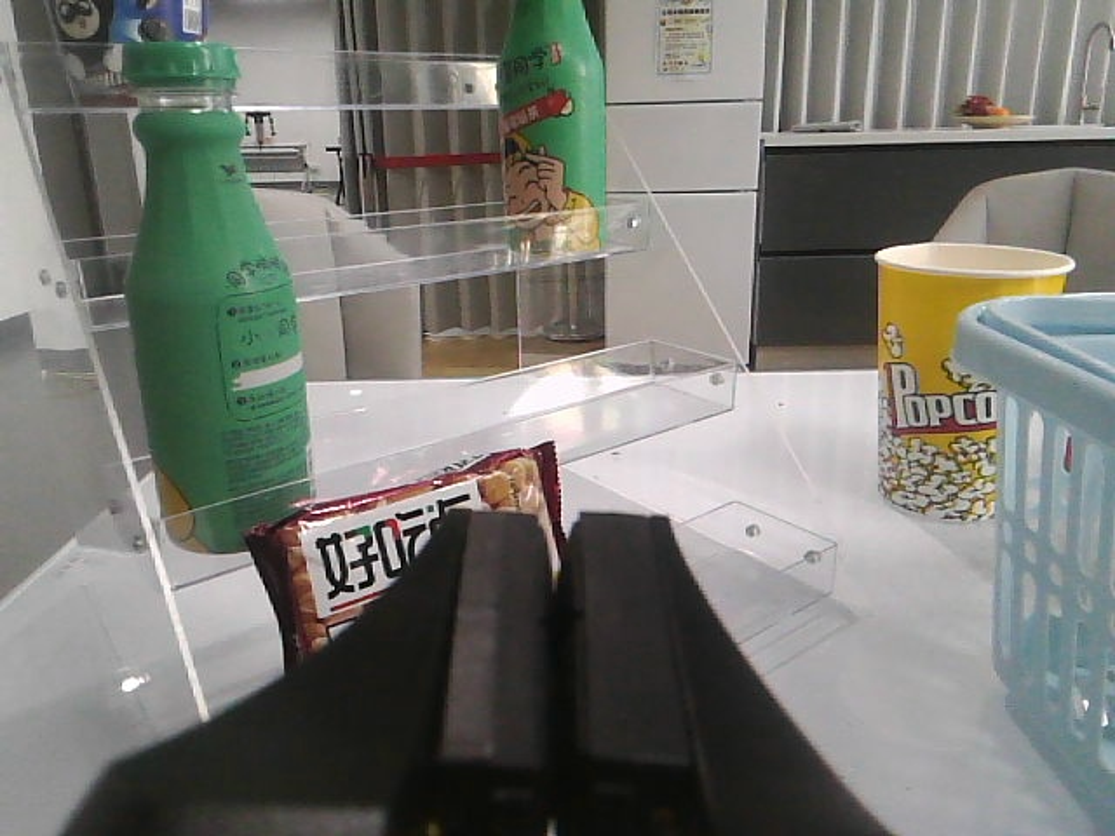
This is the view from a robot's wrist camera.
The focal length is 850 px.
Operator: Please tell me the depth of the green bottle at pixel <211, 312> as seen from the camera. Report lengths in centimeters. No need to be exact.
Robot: 34 centimeters
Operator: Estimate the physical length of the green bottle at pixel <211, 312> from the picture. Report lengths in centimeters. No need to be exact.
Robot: 20 centimeters
